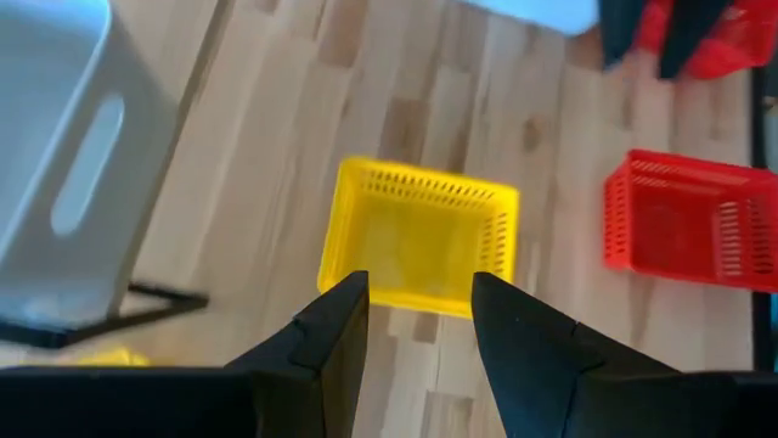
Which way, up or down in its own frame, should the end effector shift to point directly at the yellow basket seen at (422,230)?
down
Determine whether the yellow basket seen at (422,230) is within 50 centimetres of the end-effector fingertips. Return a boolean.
true
